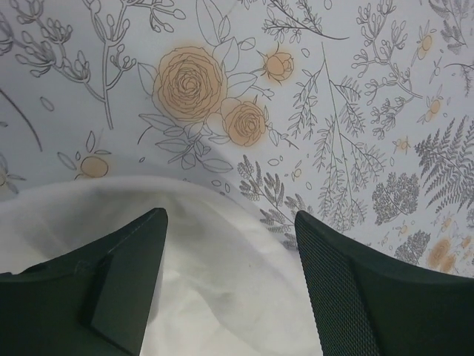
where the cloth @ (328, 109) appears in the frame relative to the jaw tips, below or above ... above
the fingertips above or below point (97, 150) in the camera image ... below
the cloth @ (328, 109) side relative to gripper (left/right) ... right
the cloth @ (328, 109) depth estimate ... 19.9 centimeters
